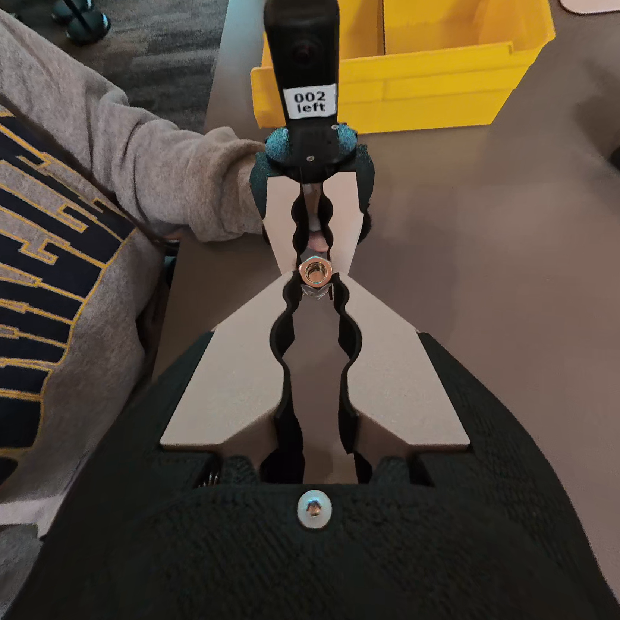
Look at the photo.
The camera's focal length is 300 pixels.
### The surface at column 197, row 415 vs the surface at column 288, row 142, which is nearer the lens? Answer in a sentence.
Depth-wise, of the surface at column 197, row 415 and the surface at column 288, row 142, the nearer is the surface at column 197, row 415.

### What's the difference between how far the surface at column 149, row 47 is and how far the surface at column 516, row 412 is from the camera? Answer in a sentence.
The depth offset of the surface at column 149, row 47 relative to the surface at column 516, row 412 is 1.265 m.

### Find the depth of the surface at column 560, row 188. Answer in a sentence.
From the look of it, the surface at column 560, row 188 is 0.319 m from the camera.

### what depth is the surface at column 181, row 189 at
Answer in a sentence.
The surface at column 181, row 189 appears at a camera distance of 0.336 m.

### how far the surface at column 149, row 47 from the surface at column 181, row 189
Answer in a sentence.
distance from the surface at column 149, row 47 to the surface at column 181, row 189 is roughly 1.854 m

